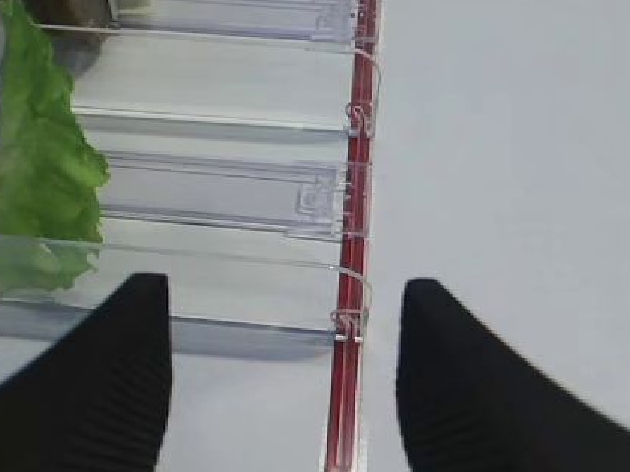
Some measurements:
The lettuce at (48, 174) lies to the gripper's left.
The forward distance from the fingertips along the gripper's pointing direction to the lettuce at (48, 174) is 5.7 inches.
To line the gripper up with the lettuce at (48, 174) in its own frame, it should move 3.5 inches to the left and 1.4 inches down.
